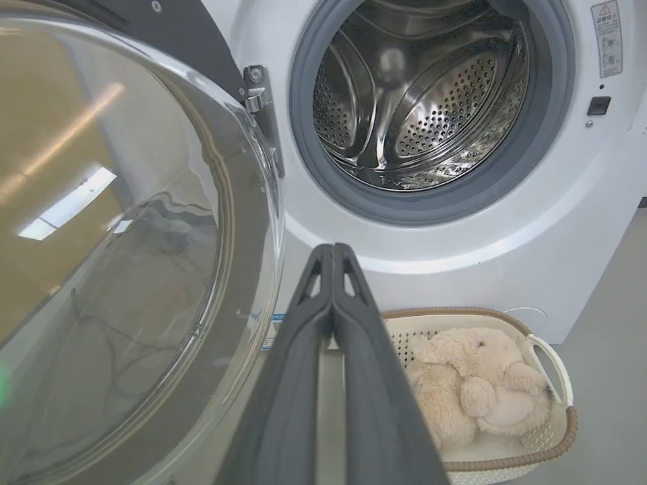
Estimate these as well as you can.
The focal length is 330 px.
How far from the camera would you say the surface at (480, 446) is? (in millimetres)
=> 475 millimetres
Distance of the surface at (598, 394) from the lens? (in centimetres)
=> 56.3 centimetres
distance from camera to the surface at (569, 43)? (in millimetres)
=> 332 millimetres
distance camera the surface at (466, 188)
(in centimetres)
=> 46.8 centimetres
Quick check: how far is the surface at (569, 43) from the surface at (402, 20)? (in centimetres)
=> 37.8 centimetres
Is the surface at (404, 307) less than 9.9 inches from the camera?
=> no
